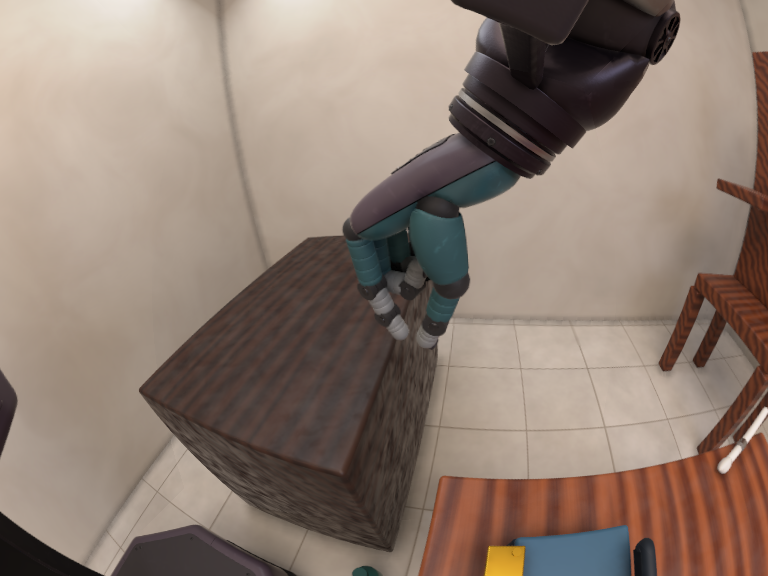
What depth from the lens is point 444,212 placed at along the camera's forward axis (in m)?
0.14

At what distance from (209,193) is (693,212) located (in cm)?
226.3

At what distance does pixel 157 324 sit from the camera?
90.0 centimetres

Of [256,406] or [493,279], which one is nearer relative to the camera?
[256,406]

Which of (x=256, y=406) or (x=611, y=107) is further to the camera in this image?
(x=256, y=406)

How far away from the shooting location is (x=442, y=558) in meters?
0.25

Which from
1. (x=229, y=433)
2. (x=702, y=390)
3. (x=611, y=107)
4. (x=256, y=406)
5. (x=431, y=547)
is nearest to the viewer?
(x=611, y=107)

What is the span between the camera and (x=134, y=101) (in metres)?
0.66

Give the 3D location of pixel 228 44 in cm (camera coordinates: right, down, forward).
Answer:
(-77.7, -121.7, 97.2)

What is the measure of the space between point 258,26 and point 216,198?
2.869 feet

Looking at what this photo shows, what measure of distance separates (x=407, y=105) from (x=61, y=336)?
1.47 m

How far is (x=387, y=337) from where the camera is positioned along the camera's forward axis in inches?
19.78

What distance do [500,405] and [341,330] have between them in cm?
72.2

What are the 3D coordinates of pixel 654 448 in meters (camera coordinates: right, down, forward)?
(0.913, 0.541, 0.588)

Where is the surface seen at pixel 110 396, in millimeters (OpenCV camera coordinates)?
(-949, 377, 661)

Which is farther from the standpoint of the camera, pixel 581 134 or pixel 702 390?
pixel 702 390

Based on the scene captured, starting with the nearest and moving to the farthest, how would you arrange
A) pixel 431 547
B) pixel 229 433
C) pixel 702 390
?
pixel 431 547, pixel 229 433, pixel 702 390

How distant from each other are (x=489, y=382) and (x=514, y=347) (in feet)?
0.79

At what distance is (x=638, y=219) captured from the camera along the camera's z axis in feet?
3.06

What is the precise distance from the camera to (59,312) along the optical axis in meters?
0.50

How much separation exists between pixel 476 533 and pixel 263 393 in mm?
366

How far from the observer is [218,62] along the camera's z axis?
995mm

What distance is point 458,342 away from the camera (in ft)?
4.19
